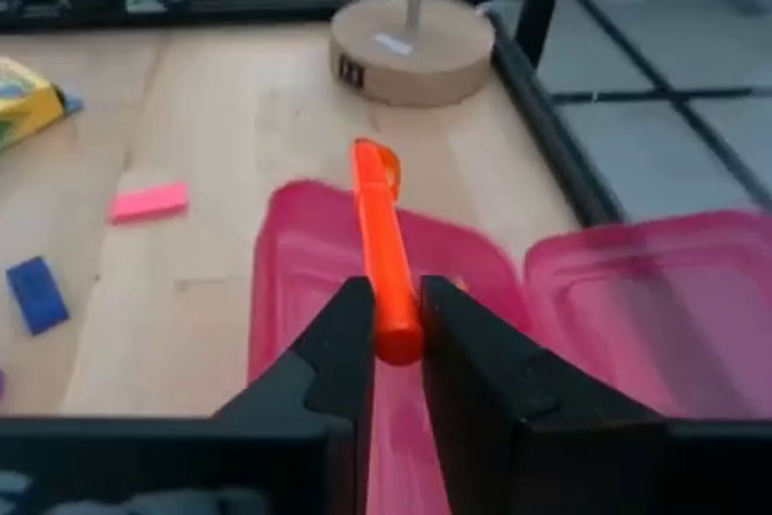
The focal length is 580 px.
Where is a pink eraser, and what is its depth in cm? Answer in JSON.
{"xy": [153, 203], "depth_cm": 36.9}
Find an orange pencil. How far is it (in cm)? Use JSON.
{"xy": [398, 336], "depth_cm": 9.5}
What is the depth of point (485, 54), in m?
0.459
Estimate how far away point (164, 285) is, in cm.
32.9
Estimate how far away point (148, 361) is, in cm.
29.3
